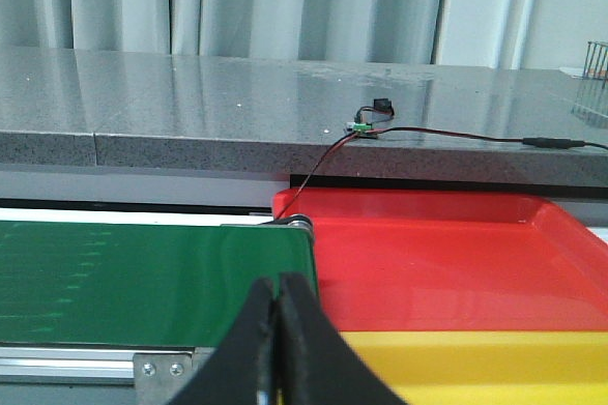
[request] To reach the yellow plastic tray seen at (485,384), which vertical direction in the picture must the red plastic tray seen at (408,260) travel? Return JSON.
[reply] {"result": "down"}
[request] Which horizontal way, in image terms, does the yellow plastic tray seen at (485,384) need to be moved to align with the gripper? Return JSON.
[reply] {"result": "left"}
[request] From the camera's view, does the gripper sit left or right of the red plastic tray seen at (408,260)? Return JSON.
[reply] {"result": "left"}
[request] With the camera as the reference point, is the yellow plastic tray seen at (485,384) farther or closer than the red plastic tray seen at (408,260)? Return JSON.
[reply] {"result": "closer"}
